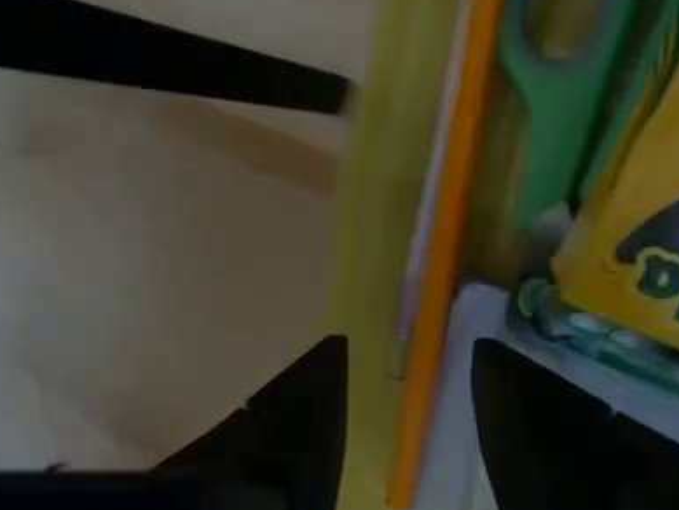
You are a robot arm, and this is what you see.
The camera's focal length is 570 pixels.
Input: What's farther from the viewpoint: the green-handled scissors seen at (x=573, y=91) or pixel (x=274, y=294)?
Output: pixel (x=274, y=294)
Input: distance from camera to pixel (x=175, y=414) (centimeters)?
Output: around 22.0 cm
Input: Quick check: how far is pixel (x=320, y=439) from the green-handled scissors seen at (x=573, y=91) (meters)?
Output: around 0.099 m
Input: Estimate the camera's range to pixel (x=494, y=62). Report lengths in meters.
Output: around 0.139 m
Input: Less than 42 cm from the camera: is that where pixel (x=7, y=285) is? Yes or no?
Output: yes
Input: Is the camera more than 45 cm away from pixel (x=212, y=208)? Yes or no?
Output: no
